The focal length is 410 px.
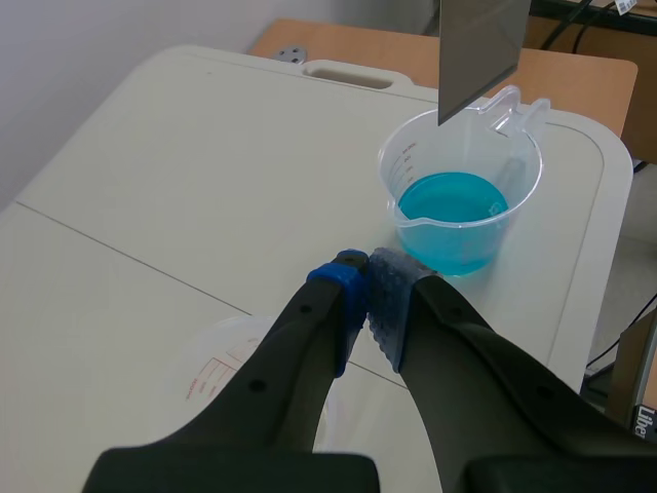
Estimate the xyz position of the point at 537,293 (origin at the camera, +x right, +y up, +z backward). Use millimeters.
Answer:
(142, -27, -277)

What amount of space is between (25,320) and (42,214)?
0.12 m

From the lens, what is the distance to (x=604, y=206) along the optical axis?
0.30 m

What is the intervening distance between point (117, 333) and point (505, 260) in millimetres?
312

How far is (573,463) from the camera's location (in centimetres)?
4.0

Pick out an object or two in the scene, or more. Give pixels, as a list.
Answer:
- blue beaker (459,196)

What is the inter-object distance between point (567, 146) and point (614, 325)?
91.4 cm

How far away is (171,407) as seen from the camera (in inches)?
11.51

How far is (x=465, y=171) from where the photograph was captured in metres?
0.30

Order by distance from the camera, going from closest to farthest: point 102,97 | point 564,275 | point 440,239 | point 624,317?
point 440,239 < point 564,275 < point 102,97 < point 624,317

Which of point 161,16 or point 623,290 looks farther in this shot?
point 623,290

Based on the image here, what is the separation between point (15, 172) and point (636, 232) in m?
1.42

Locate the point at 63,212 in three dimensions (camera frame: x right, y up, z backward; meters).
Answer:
(-0.279, 0.044, -0.414)

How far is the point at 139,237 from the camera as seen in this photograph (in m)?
0.38

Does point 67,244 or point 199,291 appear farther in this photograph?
point 67,244

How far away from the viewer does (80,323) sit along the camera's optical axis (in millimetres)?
344

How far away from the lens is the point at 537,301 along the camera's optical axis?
275mm

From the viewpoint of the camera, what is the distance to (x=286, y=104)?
42.6 cm
